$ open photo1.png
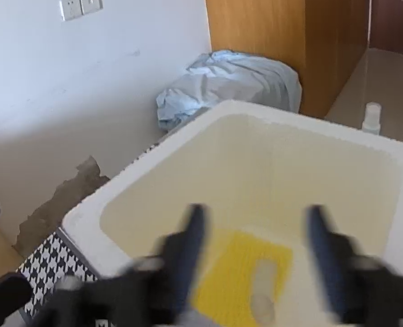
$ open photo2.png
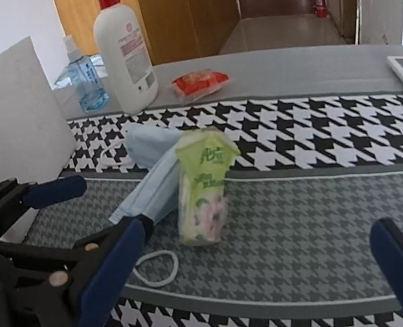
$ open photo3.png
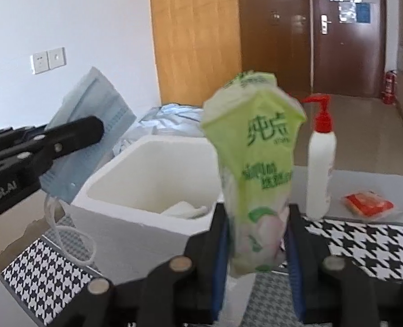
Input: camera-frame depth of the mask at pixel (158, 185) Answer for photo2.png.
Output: Roughly 20 centimetres from the viewpoint.
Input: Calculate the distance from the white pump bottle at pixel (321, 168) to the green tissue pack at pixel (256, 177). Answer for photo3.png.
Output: Close to 32 centimetres.
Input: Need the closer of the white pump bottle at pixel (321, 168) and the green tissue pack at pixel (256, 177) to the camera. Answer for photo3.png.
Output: The green tissue pack is closer to the camera.
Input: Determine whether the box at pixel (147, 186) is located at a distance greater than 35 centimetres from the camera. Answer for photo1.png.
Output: no
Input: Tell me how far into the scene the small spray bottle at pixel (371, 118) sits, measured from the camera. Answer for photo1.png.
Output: 26 centimetres.
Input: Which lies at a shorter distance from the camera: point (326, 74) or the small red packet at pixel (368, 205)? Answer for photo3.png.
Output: It looks like the small red packet at pixel (368, 205) is nearer.
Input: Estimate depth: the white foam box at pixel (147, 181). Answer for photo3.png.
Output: 38 centimetres from the camera.
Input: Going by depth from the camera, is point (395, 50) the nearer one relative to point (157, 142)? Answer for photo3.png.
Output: no
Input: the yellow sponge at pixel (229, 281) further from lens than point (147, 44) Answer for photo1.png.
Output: no
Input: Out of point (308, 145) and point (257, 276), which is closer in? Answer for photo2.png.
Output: Should be point (257, 276).
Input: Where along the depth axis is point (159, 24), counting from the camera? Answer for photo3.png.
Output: I'd estimate 153 centimetres.
